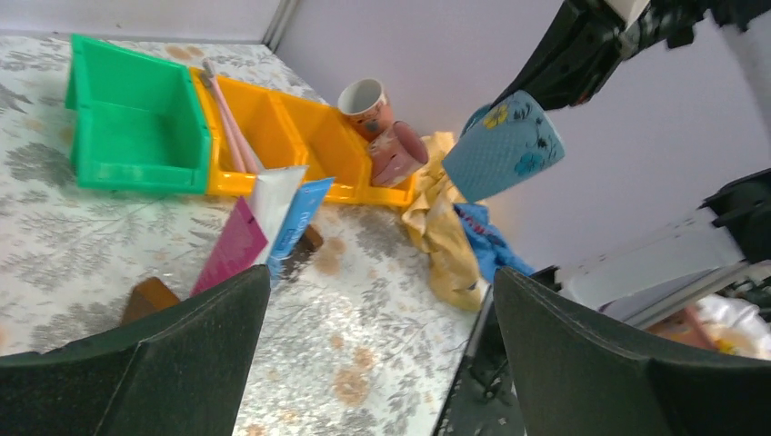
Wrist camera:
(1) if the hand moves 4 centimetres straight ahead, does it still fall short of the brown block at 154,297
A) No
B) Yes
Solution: B
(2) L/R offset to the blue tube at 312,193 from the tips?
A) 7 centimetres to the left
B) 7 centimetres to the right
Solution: A
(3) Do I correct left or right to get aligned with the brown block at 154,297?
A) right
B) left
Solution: B
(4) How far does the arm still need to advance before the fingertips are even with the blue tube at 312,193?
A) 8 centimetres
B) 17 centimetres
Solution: B
